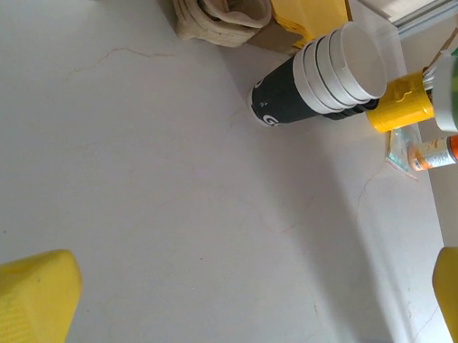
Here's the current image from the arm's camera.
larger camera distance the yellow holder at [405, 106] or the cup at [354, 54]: the yellow holder
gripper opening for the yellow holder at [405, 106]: 109 mm
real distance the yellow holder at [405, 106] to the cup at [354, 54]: 301 mm
